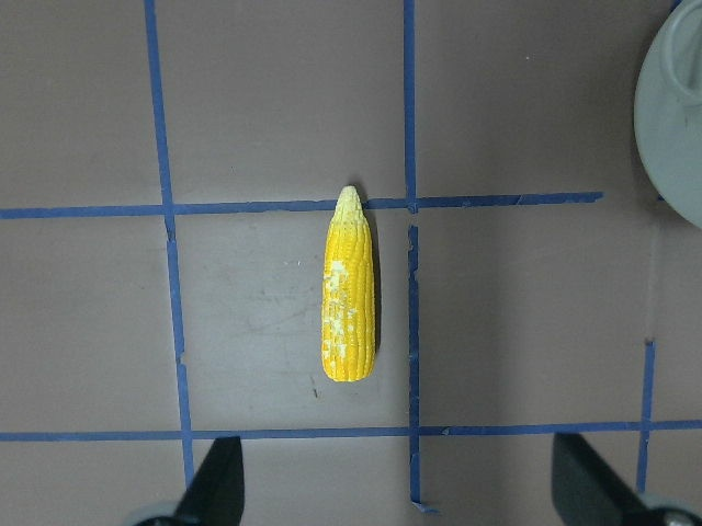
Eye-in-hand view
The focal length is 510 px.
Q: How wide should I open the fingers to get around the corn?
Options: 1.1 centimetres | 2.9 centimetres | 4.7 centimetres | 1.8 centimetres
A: 4.7 centimetres
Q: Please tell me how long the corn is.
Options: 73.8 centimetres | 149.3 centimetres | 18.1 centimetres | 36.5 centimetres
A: 18.1 centimetres
